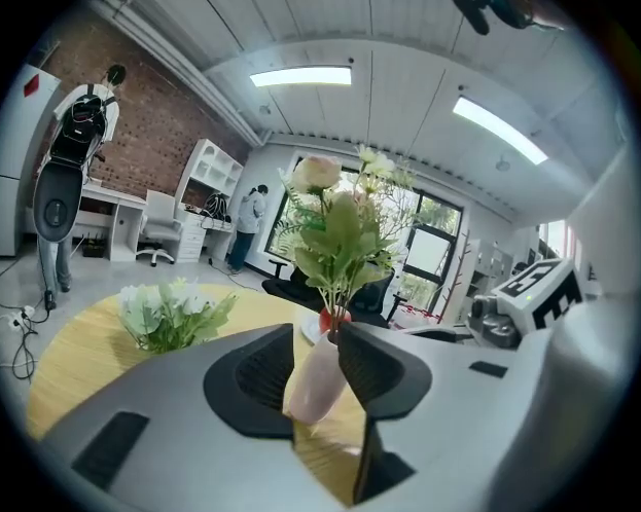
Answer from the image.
The point at (418, 290) is at a depth of 2.6 m.
In this image, the depth of the point at (253, 152) is roughly 2.8 m.
The z-distance from the camera to the point at (212, 230) is 2.6 m.
